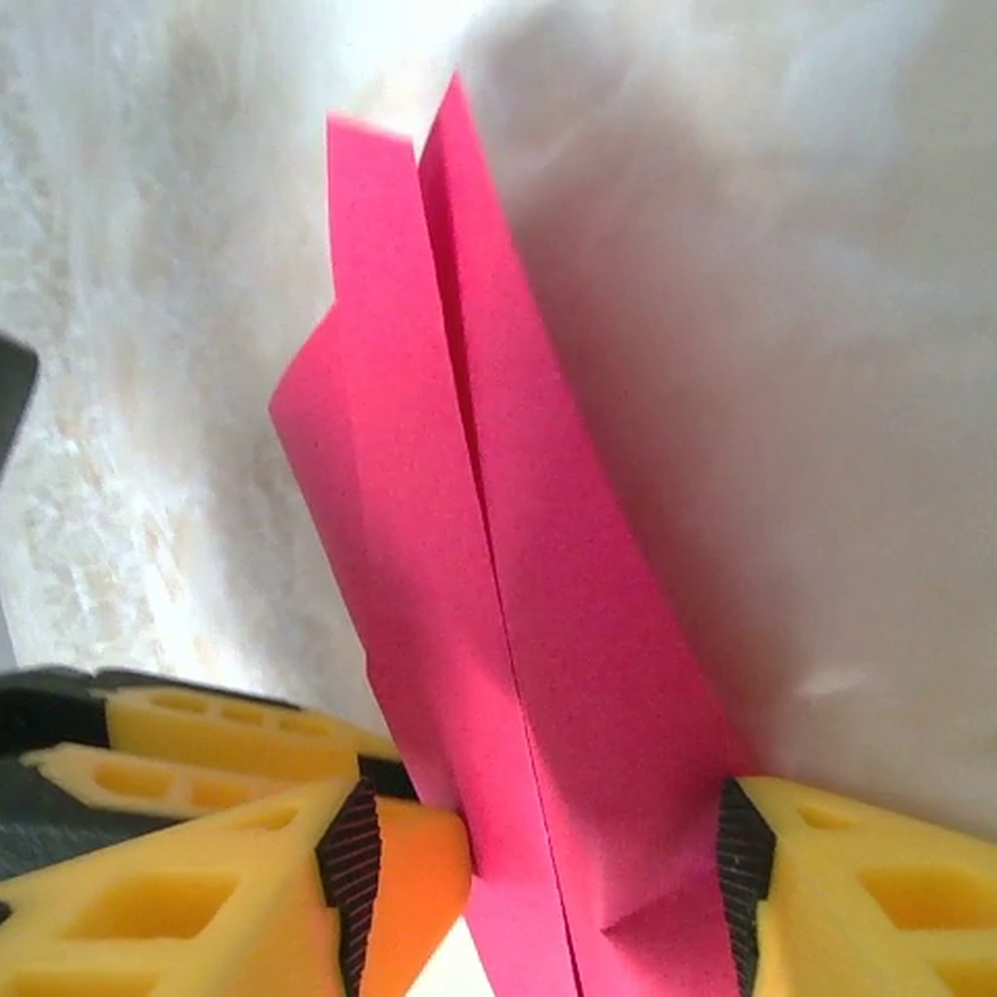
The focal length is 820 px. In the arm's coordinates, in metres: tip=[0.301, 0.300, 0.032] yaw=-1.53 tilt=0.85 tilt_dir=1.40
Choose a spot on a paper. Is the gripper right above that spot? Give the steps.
Paper: at (547, 696)
Going straight down, the gripper lands at: (635, 765)
Error right in the image ≈ -0.015 m
Error up in the image ≈ 0.005 m
Image right, in the arm's axes = (cos(yaw), sin(yaw)) = (cos(-1.53), sin(-1.53)) = (0.041, -0.999)
Image up, in the arm's axes = (-sin(yaw), cos(yaw)) = (0.999, 0.041)
Move = error right × image right + error up × image up = -0.015 × (0.041, -0.999) + 0.005 × (0.999, 0.041) = (0.004, 0.015) m
New position = tip + move = (0.301, 0.300) + (0.004, 0.015) = (0.305, 0.315) m
Length of the move = √(0.004² + 0.015²) = 0.016 m
Lined up (within 0.02 m)? 0.016 < 0.02, so yes
